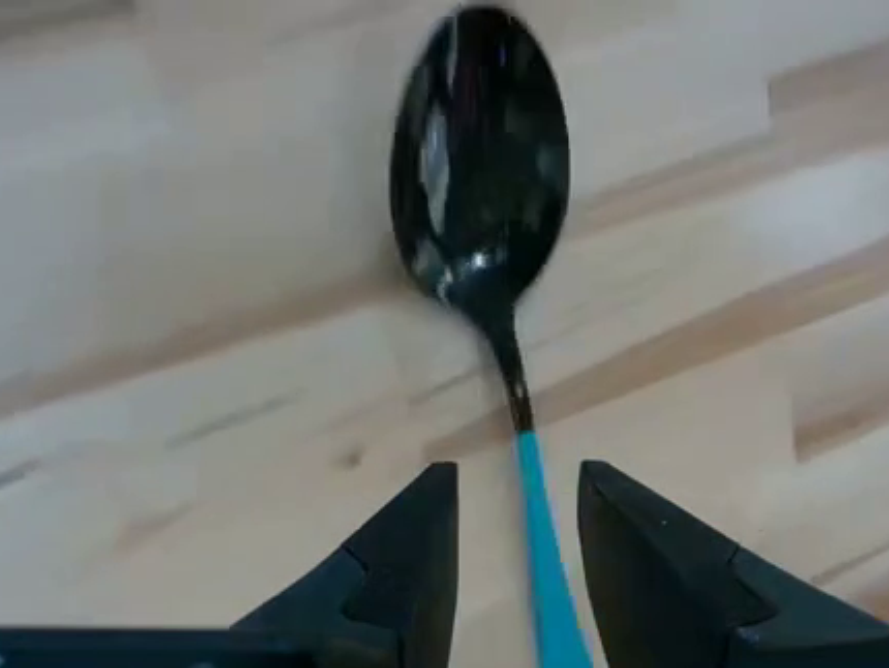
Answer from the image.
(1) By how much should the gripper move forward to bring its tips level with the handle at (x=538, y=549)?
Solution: 58 mm
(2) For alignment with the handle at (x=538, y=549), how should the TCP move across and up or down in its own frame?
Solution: right by 9 mm, down by 50 mm
